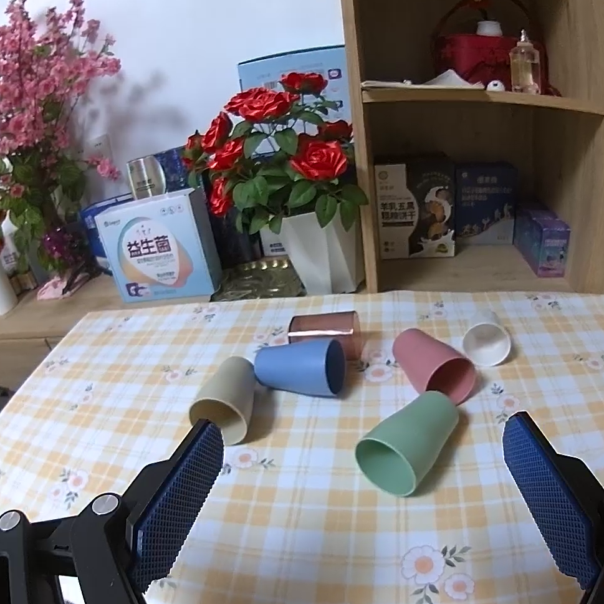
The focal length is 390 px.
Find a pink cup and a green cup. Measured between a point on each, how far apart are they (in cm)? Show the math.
Pink cup: at (429, 362), depth ~ 43.4 cm
Green cup: at (402, 449), depth ~ 32.9 cm
Offset across the image ~ 7.9 cm
Depth offset = 43.4 - 32.9 = 10.5 cm
Distance = sqrt(offset across the image**2 + depth offset**2) = sqrt(7.9**2 + 10.5**2) = 13.1 cm
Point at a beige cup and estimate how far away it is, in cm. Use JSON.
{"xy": [225, 399], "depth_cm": 40.2}
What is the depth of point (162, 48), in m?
0.756
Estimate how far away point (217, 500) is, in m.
0.362
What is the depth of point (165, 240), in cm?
76.1
